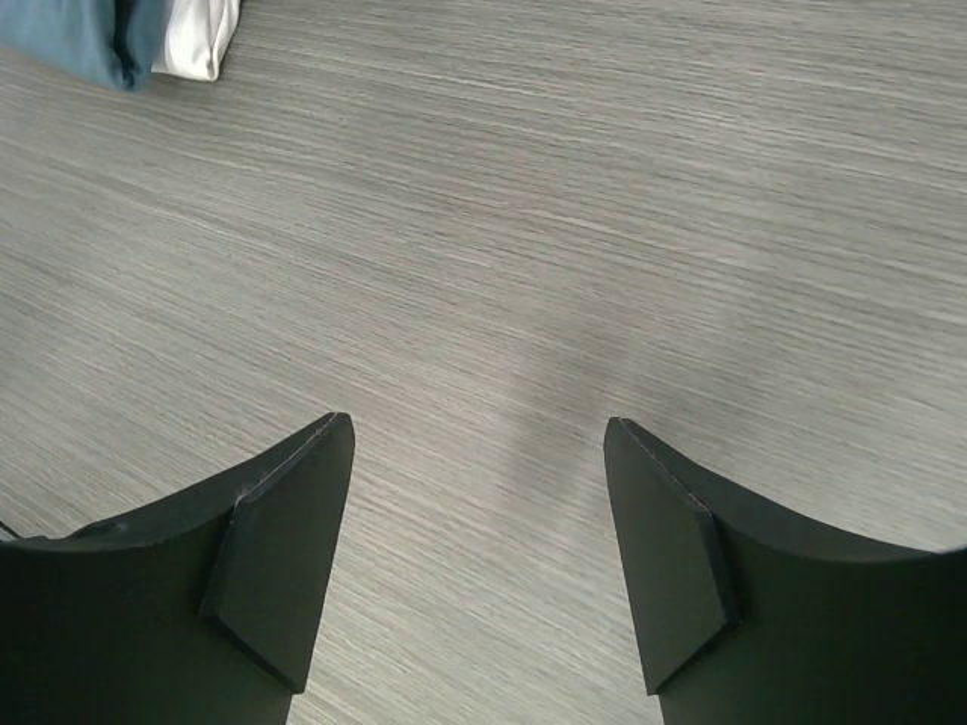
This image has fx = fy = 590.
So is the blue-grey cloth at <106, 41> left of the fingers, or right of them?
1. left 2. right
1

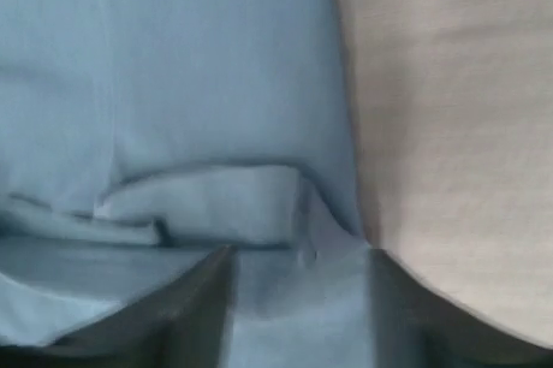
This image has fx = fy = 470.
So is the blue-grey cloth at <132, 95> left of the fingers, or right of them?
1. left 2. right
1

